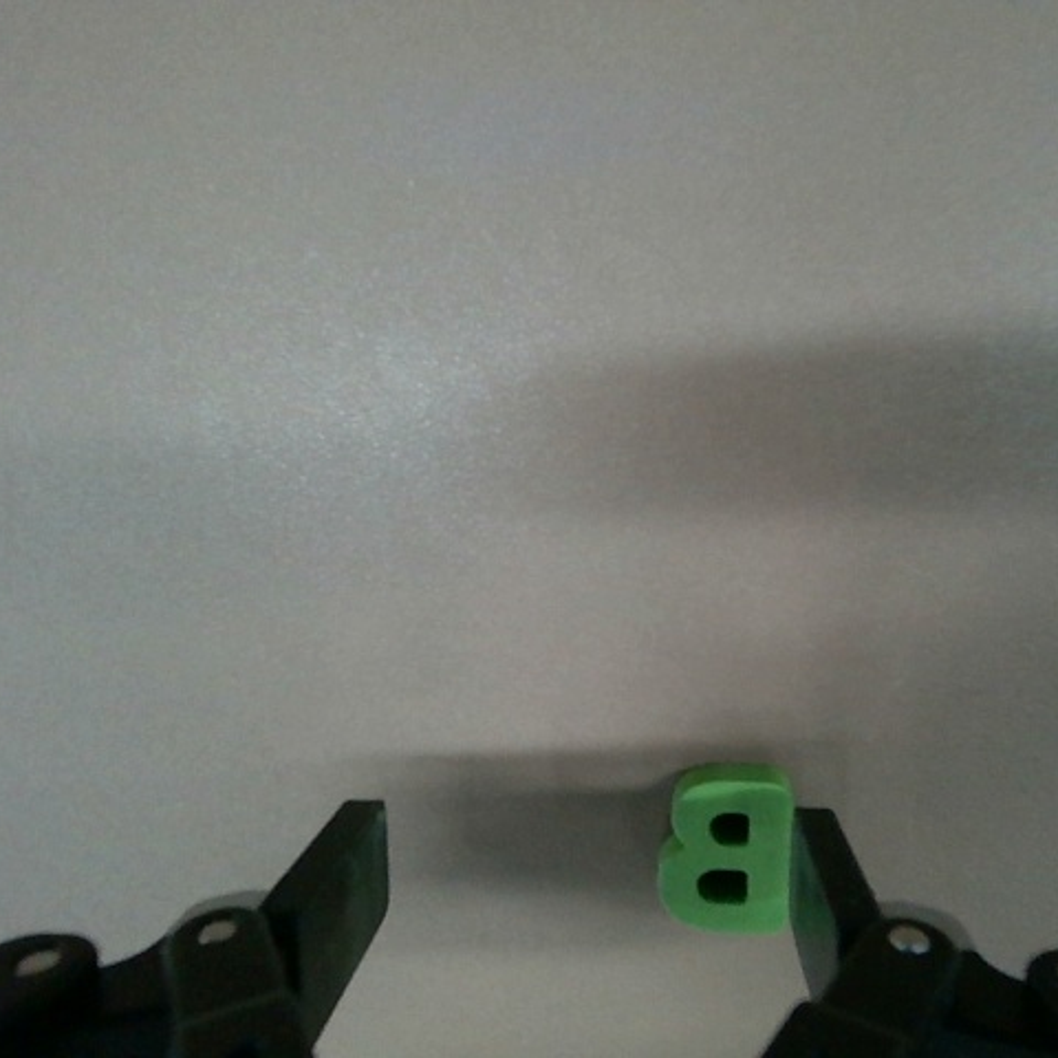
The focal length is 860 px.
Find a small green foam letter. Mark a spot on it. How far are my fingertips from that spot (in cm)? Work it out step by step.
Where the fingertips would meet: at (588, 861), depth ~ 16.4 cm
Small green foam letter: at (726, 860), depth ~ 15.9 cm
Ahead = object depth - fingertip depth = 15.9 - 16.4 = -0.5 cm
Right of the fingertips ~ 2.6 cm
Down from the fingertips ~ -0.2 cm
Total distance = sqrt(ahead**2 + right**2 + down**2) = sqrt((-0.5)**2 + 2.6**2 + (-0.2)**2) = 2.7 cm
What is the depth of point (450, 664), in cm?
16.5
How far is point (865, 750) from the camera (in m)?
0.162
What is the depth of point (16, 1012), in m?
0.092
